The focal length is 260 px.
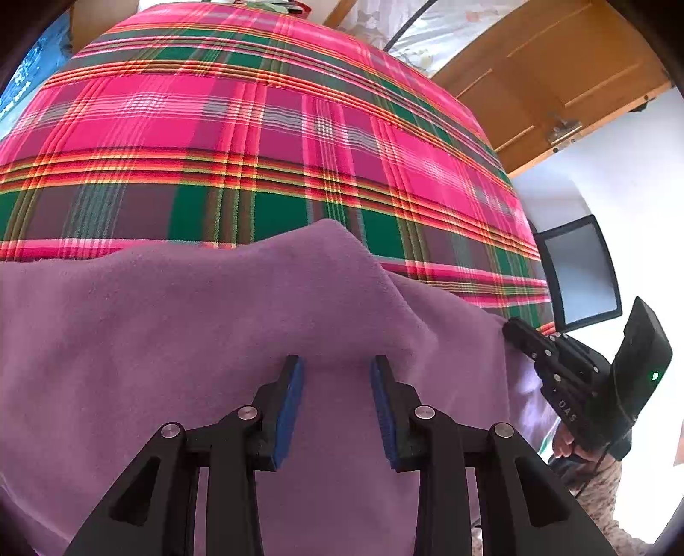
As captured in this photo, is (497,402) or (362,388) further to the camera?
(497,402)

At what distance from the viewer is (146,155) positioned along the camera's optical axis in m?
0.11

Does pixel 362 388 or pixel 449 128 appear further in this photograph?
pixel 449 128

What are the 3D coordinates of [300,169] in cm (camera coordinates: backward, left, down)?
(-16.7, 2.8, -8.6)

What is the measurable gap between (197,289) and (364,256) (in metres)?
0.08

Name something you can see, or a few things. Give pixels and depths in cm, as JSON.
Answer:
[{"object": "purple cloth", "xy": [214, 342], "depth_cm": 10.3}]

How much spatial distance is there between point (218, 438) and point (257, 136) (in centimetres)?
18.2

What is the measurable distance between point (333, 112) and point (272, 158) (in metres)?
0.10

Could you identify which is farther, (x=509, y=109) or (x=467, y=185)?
(x=509, y=109)

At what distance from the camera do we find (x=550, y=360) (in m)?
0.16

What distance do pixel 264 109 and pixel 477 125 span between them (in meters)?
0.54

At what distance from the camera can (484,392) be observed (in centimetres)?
18.1

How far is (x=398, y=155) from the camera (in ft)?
0.76

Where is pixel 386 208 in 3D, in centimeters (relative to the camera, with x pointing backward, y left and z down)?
(-19.8, -3.6, -6.7)

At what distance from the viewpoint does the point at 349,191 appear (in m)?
0.18

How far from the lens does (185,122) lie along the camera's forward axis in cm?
13.0

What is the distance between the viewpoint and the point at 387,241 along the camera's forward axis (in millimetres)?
188

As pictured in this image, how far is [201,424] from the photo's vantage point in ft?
0.31
